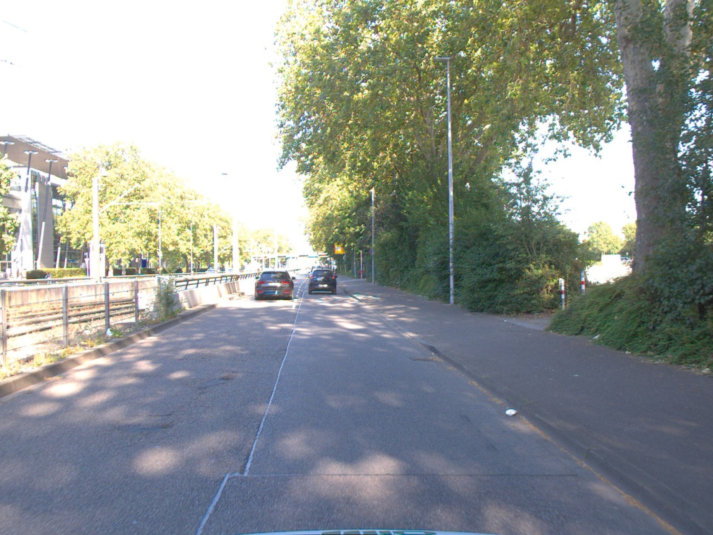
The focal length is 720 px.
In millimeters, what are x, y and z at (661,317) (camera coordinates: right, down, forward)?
(4522, 710, 10776)

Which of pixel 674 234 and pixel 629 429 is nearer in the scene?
pixel 629 429

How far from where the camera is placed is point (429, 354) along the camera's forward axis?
13725 millimetres

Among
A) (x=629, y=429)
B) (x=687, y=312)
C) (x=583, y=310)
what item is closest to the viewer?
(x=629, y=429)

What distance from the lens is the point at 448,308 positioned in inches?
983

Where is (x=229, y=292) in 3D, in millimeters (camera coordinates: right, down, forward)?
(-6601, 1231, 37156)

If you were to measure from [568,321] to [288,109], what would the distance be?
21.0 m

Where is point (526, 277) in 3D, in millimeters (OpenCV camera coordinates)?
(4722, 277, 20060)

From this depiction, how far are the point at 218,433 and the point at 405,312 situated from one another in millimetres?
18006

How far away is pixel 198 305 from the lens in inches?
1040

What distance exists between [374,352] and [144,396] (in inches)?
231

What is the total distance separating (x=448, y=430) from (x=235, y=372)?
4521 millimetres

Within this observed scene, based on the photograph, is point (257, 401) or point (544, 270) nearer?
point (257, 401)

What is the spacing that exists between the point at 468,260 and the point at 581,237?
129 inches

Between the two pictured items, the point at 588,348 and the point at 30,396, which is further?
the point at 588,348

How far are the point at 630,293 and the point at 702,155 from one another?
3.16 metres

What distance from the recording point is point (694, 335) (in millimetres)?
10219

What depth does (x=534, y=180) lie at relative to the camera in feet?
62.0

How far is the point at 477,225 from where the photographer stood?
21833mm

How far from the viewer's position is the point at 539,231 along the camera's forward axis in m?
19.2

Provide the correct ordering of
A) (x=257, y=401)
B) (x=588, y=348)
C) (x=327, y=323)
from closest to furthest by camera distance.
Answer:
(x=257, y=401) → (x=588, y=348) → (x=327, y=323)

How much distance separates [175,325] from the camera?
1920 centimetres

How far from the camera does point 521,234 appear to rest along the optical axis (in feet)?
66.2
